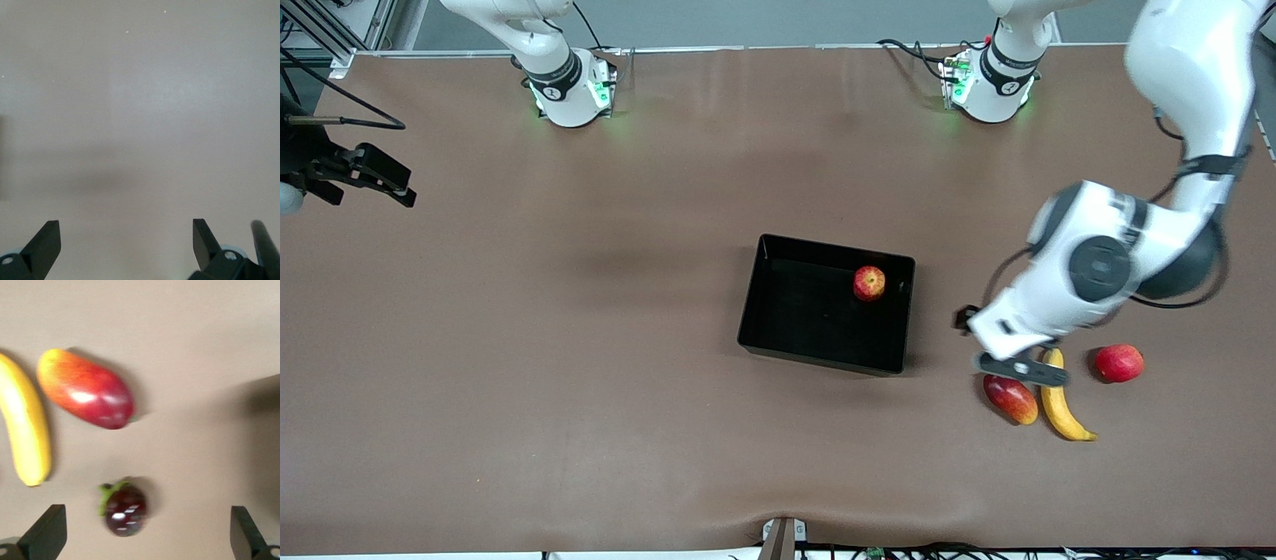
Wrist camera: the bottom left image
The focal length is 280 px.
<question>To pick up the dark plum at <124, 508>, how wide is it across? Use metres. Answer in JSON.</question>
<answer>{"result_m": 0.060}</answer>
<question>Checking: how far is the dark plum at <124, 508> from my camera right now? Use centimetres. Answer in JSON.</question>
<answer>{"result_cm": 32.4}</answer>
